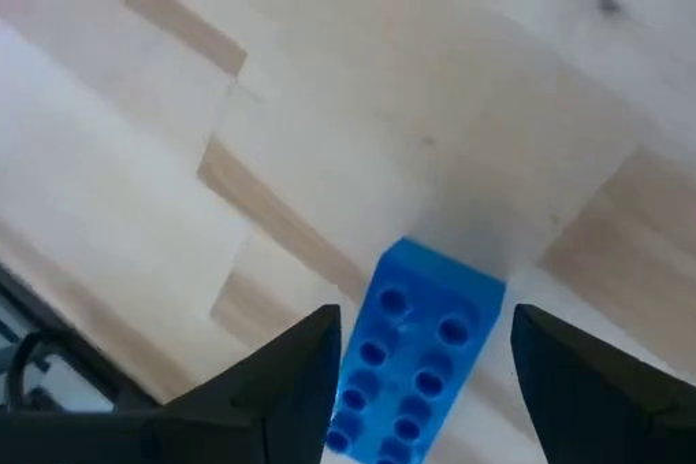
width (the blue block): 0.03 m
